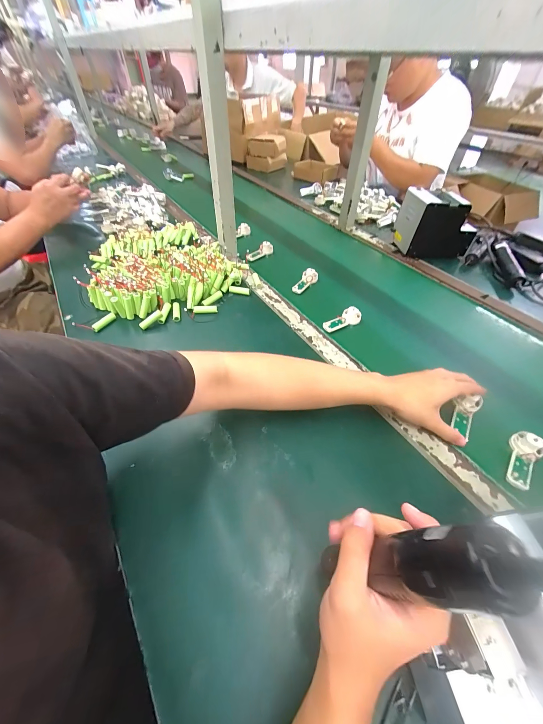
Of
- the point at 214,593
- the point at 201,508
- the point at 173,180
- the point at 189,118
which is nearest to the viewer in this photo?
the point at 214,593

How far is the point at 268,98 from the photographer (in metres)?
1.864

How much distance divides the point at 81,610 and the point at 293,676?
0.681 feet

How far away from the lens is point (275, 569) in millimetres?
316

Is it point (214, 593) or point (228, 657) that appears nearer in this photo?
point (228, 657)

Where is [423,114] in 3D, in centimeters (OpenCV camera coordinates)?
(59.3, -96.6, 109.2)

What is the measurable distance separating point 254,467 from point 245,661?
0.613 feet

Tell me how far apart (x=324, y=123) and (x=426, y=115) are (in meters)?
0.862

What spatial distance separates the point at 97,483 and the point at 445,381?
45.9cm

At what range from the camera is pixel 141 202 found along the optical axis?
991 mm

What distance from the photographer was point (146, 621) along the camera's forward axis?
0.286m

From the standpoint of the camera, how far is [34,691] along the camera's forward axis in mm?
208

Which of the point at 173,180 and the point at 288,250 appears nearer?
the point at 288,250

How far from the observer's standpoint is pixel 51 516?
237 millimetres

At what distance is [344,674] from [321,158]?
1.782 metres

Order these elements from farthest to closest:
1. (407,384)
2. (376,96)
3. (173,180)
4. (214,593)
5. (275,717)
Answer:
1. (173,180)
2. (376,96)
3. (407,384)
4. (214,593)
5. (275,717)

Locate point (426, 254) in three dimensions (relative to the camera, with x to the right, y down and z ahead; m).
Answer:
(0.453, -0.315, 0.818)

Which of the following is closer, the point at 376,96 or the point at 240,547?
the point at 240,547

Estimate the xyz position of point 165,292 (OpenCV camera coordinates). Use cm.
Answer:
(-22.9, -15.0, 60.6)

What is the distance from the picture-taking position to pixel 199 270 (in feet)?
2.025

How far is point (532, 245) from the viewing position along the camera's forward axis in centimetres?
84.1

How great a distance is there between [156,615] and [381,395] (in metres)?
0.365

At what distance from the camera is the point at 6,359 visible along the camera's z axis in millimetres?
189
